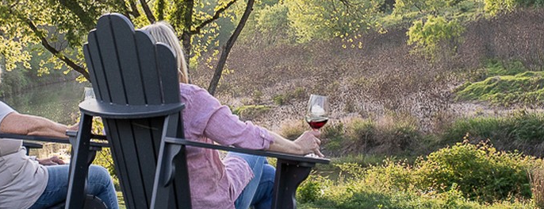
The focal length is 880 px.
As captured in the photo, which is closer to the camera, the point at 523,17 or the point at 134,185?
the point at 134,185

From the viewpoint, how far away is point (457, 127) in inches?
984

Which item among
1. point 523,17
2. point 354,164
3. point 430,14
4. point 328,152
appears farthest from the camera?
point 430,14

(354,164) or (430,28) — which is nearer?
(354,164)

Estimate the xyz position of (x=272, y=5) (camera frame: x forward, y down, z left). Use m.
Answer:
(71.32, -7.92, -0.06)

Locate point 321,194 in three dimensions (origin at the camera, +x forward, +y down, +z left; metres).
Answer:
(14.84, 1.52, -0.84)

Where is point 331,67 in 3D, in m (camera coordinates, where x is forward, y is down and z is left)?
(40.29, -1.70, -2.72)

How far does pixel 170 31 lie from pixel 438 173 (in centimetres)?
1274

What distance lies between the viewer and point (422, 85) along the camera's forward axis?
99.3ft

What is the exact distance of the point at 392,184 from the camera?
649 inches

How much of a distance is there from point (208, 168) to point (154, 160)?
0.91ft

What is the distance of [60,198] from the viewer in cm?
511

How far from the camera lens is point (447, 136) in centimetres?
2494

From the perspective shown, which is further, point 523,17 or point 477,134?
point 523,17

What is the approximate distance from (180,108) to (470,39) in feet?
118

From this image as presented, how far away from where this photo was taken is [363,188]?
50.4ft

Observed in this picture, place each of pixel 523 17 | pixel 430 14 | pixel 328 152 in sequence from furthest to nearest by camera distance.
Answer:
pixel 430 14, pixel 523 17, pixel 328 152

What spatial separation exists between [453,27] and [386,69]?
16.5ft

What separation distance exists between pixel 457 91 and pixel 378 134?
25.0 ft

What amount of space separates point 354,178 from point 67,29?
7195 mm

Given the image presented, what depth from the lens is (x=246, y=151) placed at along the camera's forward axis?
380 cm

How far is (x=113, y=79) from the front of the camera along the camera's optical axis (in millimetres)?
3906

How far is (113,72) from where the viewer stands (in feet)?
12.8
